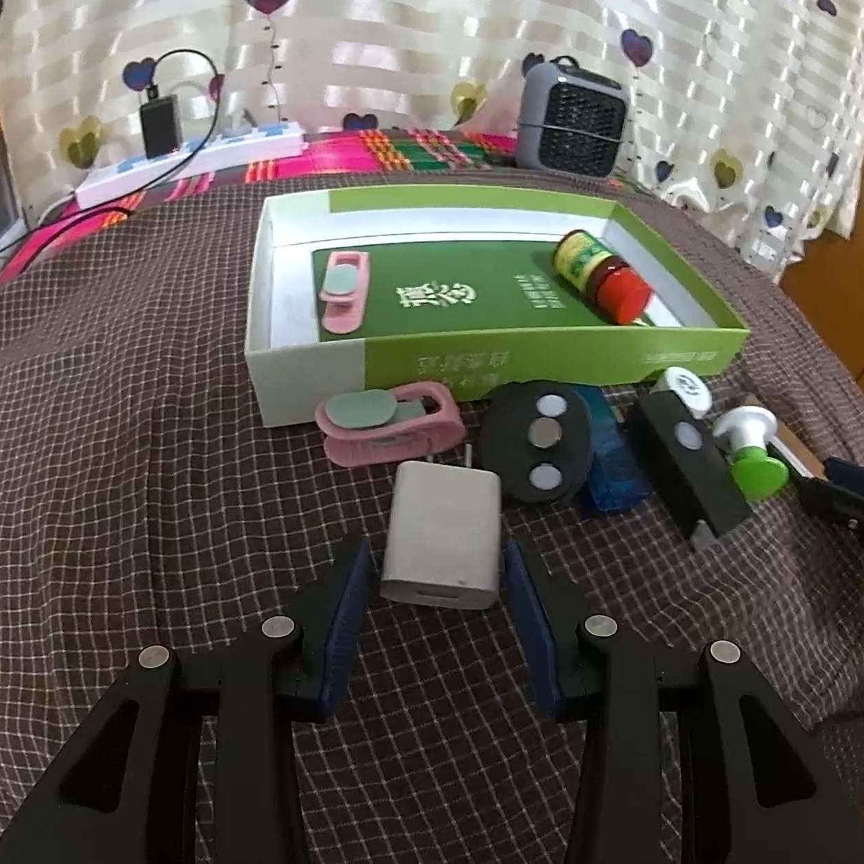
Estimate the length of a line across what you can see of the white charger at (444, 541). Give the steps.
True size ≈ 4.2 cm
Edge pixels: (437, 607), (453, 466)
Size in the image = √((453 - 437)² + (607 - 466)²) = 142 px
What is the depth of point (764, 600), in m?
0.123
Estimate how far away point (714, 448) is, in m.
0.145
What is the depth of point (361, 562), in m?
0.102
